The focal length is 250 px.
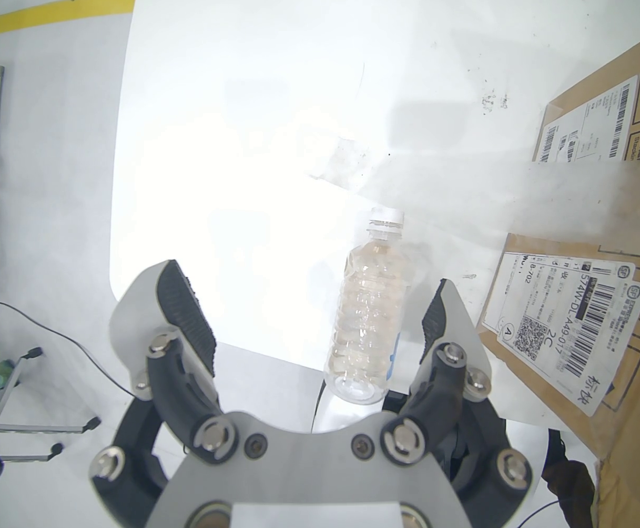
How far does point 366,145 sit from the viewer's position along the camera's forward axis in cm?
25.2

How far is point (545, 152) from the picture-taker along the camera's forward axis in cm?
21.7

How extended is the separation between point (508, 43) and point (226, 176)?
0.30 m

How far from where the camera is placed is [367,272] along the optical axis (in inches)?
8.58

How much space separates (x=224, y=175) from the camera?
0.910 feet

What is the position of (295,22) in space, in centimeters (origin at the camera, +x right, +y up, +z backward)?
(-2.5, 24.3, -24.2)

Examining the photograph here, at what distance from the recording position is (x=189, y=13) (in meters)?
0.25

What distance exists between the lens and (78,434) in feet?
3.94

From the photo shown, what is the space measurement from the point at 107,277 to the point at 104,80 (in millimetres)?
805

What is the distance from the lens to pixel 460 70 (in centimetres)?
23.0

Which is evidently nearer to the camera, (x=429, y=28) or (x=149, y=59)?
(x=429, y=28)

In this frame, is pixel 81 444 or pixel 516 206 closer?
pixel 516 206

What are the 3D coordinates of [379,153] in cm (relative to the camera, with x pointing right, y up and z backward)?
(5.9, 11.0, -25.2)

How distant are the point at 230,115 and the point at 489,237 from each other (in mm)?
298

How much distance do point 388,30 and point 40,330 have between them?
1841 mm

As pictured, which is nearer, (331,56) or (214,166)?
(331,56)

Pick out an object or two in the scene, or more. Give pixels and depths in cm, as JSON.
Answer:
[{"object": "bottle", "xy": [372, 315], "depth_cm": 22.1}]

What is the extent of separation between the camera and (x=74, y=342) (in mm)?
1110
